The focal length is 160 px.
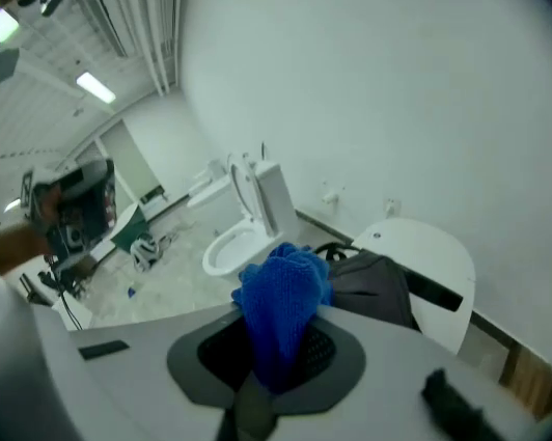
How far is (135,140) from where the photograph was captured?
279.8 cm

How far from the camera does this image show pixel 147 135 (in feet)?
9.501

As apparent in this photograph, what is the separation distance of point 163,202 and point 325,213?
424.5 centimetres

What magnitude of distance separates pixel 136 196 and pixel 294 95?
15.181 feet

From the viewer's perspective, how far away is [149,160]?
10.325 ft

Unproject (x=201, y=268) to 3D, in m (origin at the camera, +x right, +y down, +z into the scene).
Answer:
(-0.781, 0.504, 1.510)

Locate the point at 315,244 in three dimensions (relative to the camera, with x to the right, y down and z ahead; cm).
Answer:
(32.4, 19.3, 123.8)

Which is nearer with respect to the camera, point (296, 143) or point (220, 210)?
point (296, 143)

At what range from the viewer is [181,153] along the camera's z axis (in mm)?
3421

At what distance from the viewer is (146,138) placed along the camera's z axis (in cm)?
291.1

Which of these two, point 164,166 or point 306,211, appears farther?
point 164,166

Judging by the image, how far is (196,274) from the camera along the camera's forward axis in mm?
1458

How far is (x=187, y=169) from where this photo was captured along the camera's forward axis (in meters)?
3.641

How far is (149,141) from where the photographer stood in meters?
2.976

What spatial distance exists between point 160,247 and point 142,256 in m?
0.506

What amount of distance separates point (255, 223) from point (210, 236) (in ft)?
4.082

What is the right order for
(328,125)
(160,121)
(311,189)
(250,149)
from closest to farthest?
(328,125), (311,189), (250,149), (160,121)
